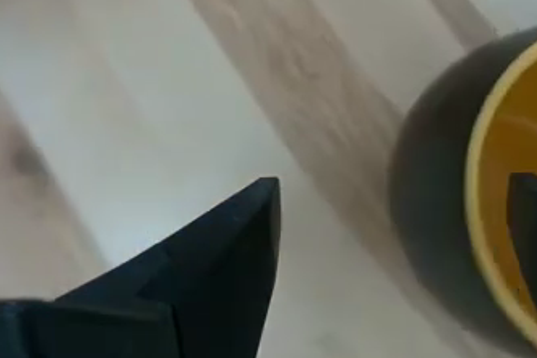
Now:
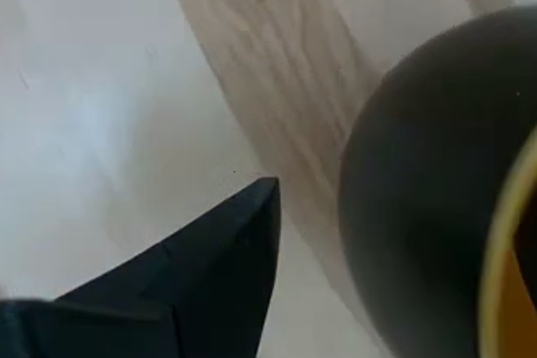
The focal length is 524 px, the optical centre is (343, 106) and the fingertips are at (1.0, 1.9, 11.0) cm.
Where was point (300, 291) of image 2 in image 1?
[374, 303]
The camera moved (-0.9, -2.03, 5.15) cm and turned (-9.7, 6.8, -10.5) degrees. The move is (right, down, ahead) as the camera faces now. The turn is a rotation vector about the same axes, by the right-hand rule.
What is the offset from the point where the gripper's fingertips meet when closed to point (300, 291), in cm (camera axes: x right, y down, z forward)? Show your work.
Match in image 1: (374, 303)
Lens distortion: small
Corrected for the turn = (374, 303) rotated by (9.7, -6.8, 10.5) degrees = (285, 204)
Disparity in y = 204 - 291 = -87 px
Pixels from centre = 204 - 106 = 98 px
Depth = (focal length × move down - pixels from centre × move ahead) / disparity = (524 × (-2.03) - 98 × 5.15) / (-87) = (-1063.72 - 504.7) / (-87) = -1568.42 / (-87) = 18.0 cm
Right of the camera = (x - centre x) × depth / focal length = (300 - 343) × 18.0 / 524 = -1.5 cm
Down from the camera = (y - centre y) × depth / focal length = (291 - 106) × 18.0 / 524 = 6.4 cm
From the fingertips = (right, down, depth) - fingertips = (-1.5, 6.4, 18.0) - (1.0, 1.9, 11.0) = (-2.5, 4.5, 7.0) cm
Between the fingers? no
